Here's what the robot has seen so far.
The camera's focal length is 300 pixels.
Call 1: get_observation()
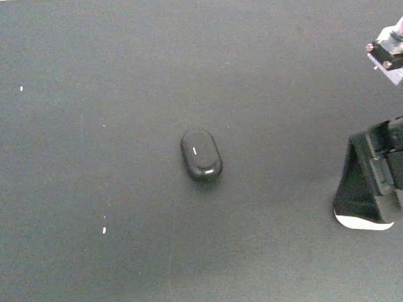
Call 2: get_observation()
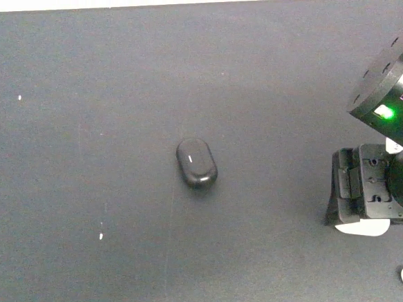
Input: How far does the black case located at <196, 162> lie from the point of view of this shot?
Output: about 33.9 cm
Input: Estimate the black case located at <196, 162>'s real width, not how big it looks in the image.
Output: about 3.9 cm
